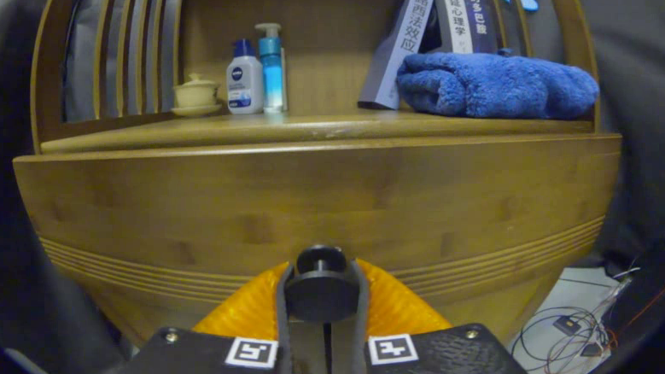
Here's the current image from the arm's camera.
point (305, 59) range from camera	46.9 centimetres.
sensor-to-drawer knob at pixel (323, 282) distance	11.9 centimetres.
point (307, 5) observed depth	42.8 centimetres.
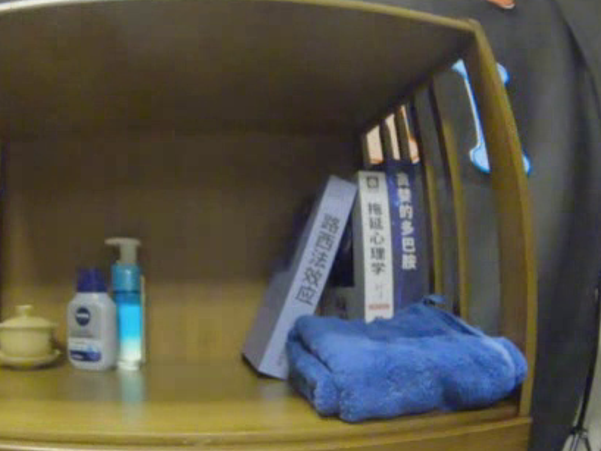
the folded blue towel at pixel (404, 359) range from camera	33.0 centimetres.
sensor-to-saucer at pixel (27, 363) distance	47.9 centimetres.
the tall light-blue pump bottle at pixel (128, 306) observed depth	55.5 centimetres.
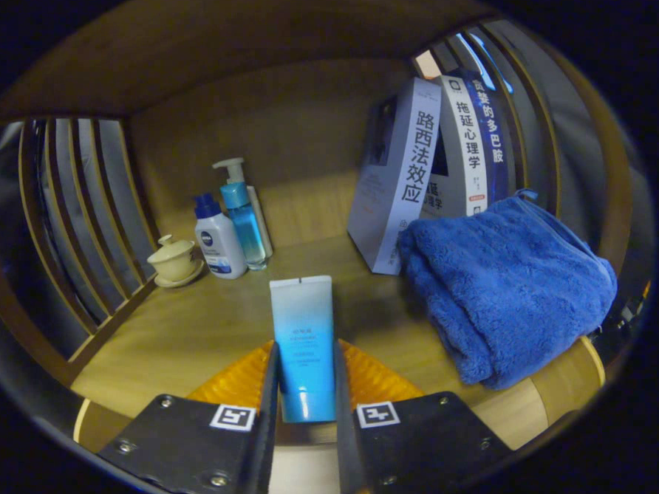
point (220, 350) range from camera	18.7 centimetres.
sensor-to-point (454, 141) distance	21.0 centimetres.
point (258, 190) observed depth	37.2 centimetres.
